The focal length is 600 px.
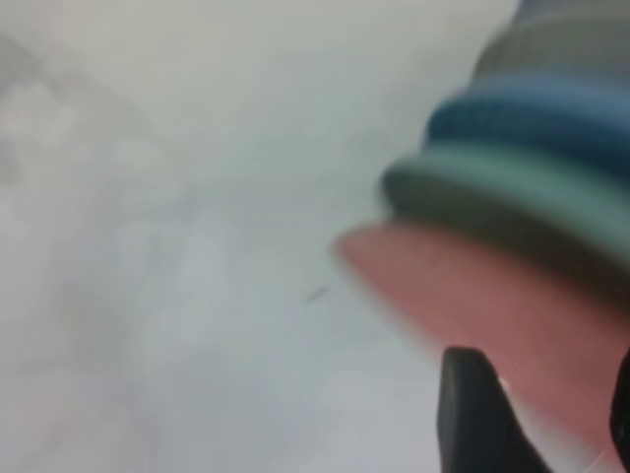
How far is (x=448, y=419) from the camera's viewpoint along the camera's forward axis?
113mm

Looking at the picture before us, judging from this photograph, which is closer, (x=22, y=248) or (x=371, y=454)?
(x=371, y=454)

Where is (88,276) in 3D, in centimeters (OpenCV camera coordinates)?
(-16.9, 2.7, 46.0)

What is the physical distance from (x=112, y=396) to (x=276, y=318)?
13.5 cm

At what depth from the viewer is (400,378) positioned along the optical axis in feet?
1.193

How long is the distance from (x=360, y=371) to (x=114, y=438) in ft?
0.603

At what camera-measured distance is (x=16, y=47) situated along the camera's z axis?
55.1 centimetres

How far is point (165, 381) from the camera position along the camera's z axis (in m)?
0.418

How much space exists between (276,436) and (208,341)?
80mm

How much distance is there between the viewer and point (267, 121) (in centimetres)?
44.5

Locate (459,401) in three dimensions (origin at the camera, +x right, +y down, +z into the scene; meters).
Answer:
(0.025, 0.027, 0.102)

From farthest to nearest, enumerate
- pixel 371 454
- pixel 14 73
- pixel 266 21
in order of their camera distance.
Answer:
1. pixel 14 73
2. pixel 266 21
3. pixel 371 454

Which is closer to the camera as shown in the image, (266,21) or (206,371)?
(206,371)

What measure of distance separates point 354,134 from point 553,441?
0.229 meters

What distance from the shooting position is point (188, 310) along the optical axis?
1.393ft

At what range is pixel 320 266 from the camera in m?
0.400

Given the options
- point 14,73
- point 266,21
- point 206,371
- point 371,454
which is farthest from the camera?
point 14,73

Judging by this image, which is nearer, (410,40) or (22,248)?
(410,40)

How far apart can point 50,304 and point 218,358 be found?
0.153 m

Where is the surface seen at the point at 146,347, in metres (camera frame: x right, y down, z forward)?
(-0.117, 0.075, 0.429)

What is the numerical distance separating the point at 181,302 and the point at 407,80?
0.731 ft

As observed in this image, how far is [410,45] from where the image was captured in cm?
42.6

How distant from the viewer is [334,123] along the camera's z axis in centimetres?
42.7
